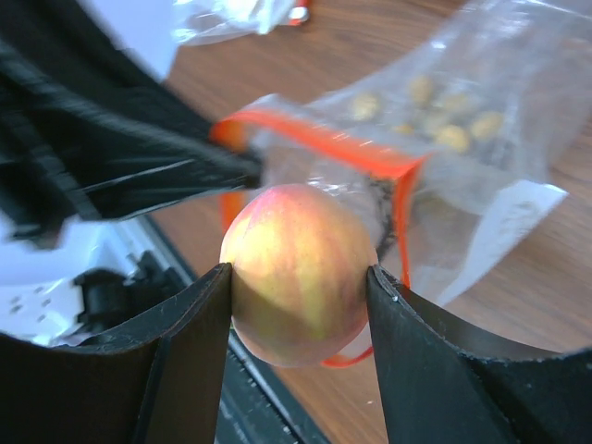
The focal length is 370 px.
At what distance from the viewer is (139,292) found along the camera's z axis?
53.4cm

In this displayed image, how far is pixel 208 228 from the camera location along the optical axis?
54.4 centimetres

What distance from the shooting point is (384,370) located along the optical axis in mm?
115

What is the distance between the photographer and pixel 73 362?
45 millimetres

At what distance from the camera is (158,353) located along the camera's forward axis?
7.0 centimetres

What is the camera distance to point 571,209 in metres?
0.272

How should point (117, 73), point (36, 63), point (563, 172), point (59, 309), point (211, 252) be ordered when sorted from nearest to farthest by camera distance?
1. point (36, 63)
2. point (117, 73)
3. point (563, 172)
4. point (59, 309)
5. point (211, 252)

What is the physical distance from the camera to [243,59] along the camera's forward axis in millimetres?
519

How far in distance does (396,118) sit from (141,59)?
48.3 centimetres

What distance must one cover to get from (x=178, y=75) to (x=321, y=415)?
0.572 metres

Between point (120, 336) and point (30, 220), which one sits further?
point (30, 220)

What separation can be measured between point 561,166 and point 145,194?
295 mm

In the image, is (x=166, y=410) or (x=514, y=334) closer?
(x=166, y=410)

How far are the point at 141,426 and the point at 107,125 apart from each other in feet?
0.361

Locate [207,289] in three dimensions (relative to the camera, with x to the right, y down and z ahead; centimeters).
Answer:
(-3.0, 1.9, 11.2)

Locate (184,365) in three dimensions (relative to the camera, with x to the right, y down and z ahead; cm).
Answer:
(-2.8, 3.2, 8.4)

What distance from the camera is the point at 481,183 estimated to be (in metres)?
0.300

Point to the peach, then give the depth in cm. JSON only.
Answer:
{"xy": [296, 310], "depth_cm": 12.9}
